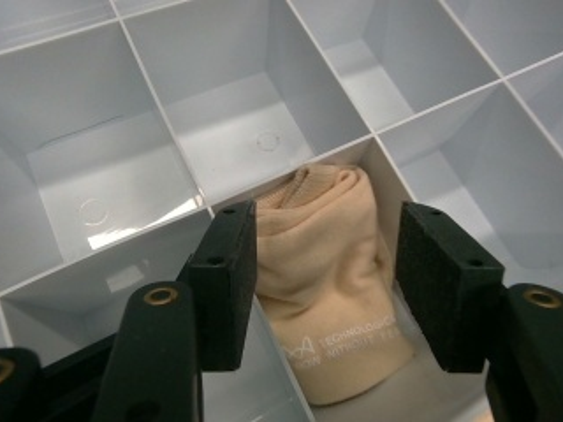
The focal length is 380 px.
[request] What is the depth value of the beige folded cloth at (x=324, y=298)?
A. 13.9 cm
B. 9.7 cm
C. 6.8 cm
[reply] A. 13.9 cm
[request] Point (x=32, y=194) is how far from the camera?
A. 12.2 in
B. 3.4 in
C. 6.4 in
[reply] C. 6.4 in
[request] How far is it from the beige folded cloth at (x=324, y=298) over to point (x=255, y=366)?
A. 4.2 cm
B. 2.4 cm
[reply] A. 4.2 cm
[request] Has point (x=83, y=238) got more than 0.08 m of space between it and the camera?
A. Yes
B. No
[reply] A. Yes
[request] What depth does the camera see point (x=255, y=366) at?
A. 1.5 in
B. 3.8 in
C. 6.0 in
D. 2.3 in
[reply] C. 6.0 in
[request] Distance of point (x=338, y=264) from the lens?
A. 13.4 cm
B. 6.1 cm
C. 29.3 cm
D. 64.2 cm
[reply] A. 13.4 cm
